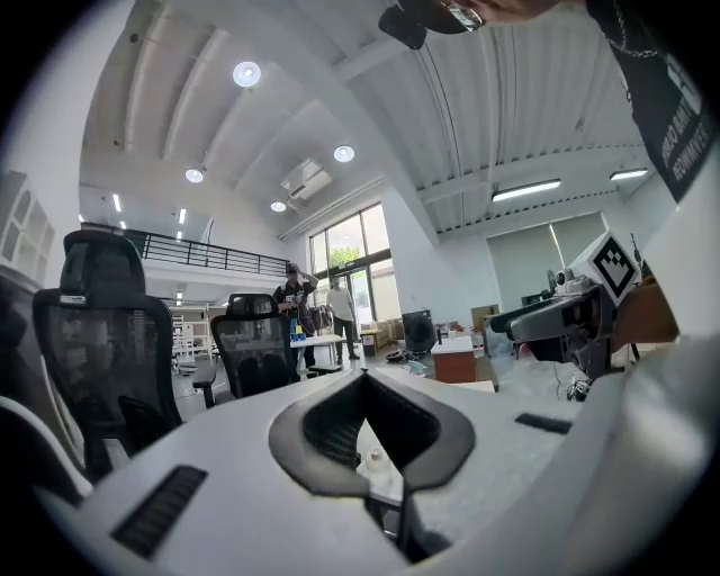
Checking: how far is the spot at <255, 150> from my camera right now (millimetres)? About 3921 mm.
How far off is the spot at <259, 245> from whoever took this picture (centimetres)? About 621.5 cm.
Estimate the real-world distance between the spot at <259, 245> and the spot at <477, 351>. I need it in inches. About 307.4 in.
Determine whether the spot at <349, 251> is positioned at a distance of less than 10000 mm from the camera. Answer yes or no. Yes.
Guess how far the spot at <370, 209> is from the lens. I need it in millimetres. About 5520 mm.
